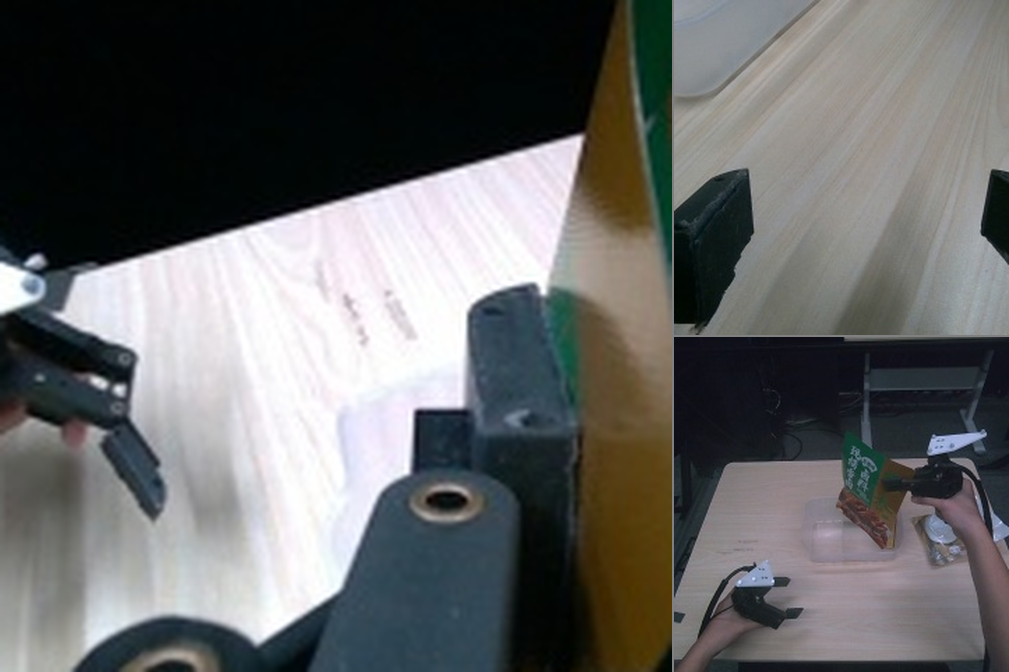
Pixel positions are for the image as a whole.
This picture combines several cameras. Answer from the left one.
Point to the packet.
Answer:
(661,190)

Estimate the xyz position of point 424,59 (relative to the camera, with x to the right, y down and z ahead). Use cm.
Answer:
(10.0, -31.1, 98.2)

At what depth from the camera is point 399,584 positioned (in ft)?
0.204

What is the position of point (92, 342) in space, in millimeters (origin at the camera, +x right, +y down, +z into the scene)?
(-100, 2, 390)

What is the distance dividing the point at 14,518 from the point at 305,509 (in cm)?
14.5

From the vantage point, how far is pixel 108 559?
1.398 ft

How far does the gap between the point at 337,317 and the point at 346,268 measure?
4.9 centimetres

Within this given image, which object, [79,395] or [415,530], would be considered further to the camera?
[79,395]

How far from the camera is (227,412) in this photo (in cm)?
48.6

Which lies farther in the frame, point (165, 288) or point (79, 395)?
point (165, 288)

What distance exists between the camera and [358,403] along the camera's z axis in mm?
339

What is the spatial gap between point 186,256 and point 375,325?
0.164m

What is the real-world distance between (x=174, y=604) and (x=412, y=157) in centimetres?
74.0

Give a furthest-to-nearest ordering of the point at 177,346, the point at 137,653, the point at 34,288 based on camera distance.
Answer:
the point at 177,346, the point at 34,288, the point at 137,653

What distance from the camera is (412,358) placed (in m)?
0.486

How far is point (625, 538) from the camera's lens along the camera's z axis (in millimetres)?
68

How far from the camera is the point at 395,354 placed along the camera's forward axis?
490mm

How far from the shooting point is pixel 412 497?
7.2 cm
